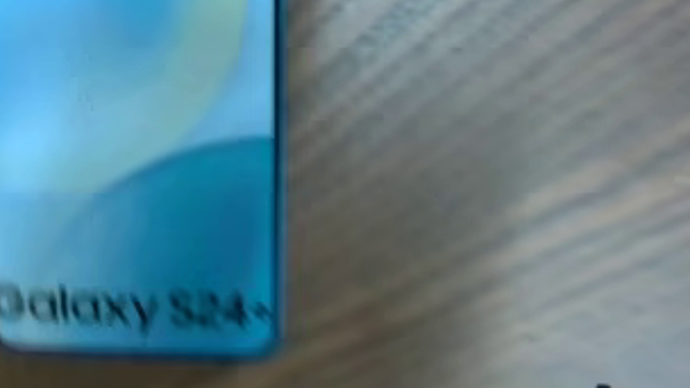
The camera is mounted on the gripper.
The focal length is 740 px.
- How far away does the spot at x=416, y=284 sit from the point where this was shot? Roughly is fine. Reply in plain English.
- About 19 cm from the camera.
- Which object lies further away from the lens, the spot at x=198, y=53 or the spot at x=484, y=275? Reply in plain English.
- My answer is the spot at x=484, y=275.
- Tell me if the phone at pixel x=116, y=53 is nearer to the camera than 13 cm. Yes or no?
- No.
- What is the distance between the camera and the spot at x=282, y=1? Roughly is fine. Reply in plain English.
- It's about 16 cm away.
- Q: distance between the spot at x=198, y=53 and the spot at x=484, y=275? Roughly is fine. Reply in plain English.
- Roughly 9 cm.
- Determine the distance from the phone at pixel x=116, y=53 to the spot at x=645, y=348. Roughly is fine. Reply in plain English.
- Just about 15 cm.
